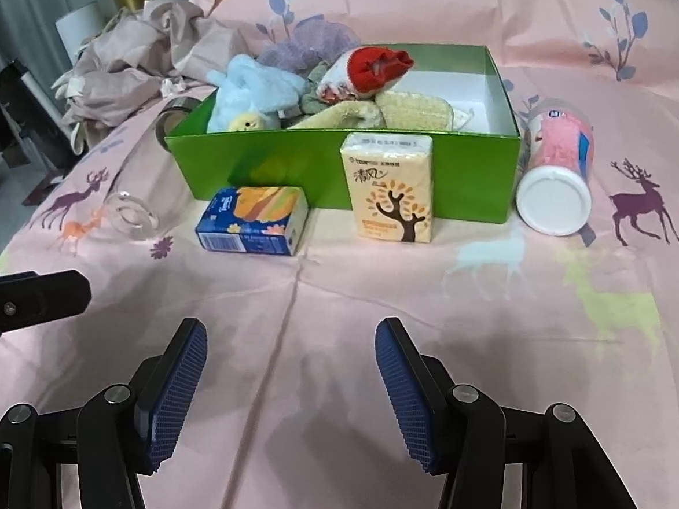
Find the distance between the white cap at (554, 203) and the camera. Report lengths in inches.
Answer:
Around 7.4 inches.
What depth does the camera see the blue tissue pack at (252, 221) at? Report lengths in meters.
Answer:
Around 0.246 meters.
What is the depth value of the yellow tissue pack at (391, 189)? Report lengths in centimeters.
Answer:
Around 20.4 centimeters.
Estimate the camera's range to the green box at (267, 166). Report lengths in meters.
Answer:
Around 0.264 meters.
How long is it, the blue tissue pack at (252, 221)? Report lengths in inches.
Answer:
Around 3.0 inches.
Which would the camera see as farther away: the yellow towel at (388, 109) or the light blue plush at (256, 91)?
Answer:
The light blue plush.
